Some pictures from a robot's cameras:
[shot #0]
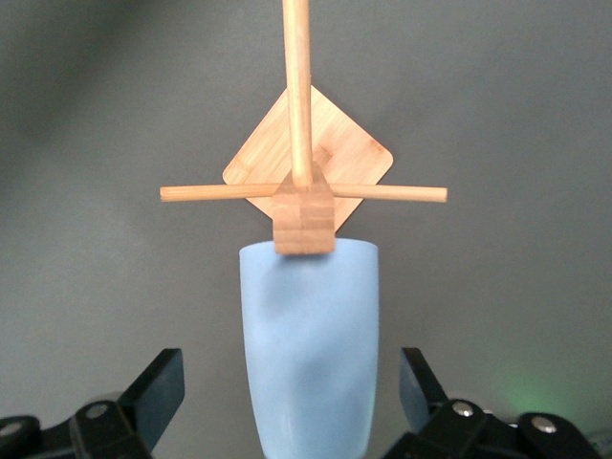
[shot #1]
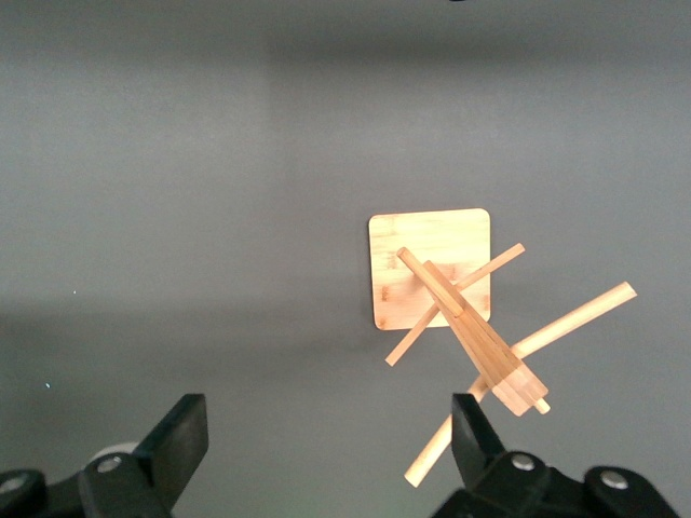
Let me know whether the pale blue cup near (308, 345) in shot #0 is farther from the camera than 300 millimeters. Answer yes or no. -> No
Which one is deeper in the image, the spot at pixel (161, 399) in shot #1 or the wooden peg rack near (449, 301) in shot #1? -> The farther one is the spot at pixel (161, 399) in shot #1.
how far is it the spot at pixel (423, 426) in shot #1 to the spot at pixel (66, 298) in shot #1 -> About 552 millimeters, straight-line.
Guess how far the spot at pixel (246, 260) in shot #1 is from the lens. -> The spot at pixel (246, 260) in shot #1 sits about 579 millimeters away.
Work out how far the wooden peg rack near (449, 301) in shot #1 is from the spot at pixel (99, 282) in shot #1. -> About 500 millimeters, straight-line.
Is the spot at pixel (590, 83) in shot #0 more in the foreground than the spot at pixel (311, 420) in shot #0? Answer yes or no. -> No
